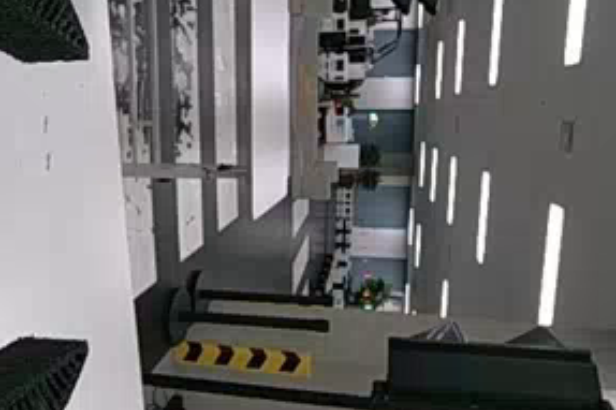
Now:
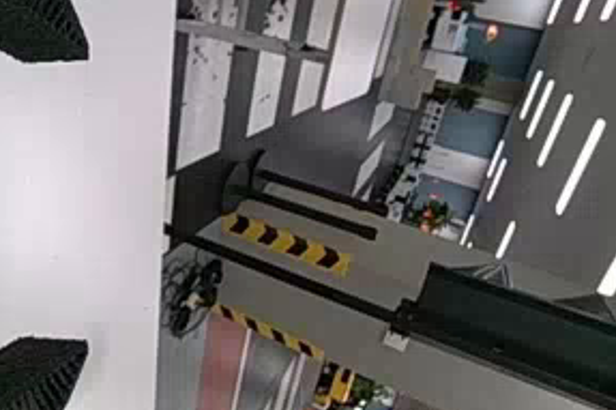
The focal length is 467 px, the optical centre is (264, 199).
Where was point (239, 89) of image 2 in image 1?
[164, 217]
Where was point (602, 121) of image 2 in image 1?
[486, 172]
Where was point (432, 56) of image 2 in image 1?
[329, 150]
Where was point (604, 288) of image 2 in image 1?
[542, 319]
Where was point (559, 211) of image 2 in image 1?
[480, 259]
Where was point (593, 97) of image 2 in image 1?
[472, 154]
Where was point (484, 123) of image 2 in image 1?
[391, 197]
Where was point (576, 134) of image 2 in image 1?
[470, 188]
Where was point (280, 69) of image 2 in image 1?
[198, 191]
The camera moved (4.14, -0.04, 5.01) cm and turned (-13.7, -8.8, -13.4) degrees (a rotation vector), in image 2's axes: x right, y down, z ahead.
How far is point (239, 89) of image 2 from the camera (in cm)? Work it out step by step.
In image 1: (164, 217)
Lens distortion: small
With the camera's turn undone = (164, 217) rotated by (13.7, 8.8, 13.4) degrees = (247, 90)
Disparity in x = 247 - 239 = 8 px, too small to triangulate
Depth by eye ≈ 248.5 cm
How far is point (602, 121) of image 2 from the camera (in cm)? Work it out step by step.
In image 1: (486, 172)
Lens distortion: small
With the camera's turn undone = (486, 172) rotated by (13.7, 8.8, 13.4) degrees = (604, 118)
Disparity in y = 118 - 121 = -3 px, too small to triangulate
Depth by eye ≈ 551.2 cm
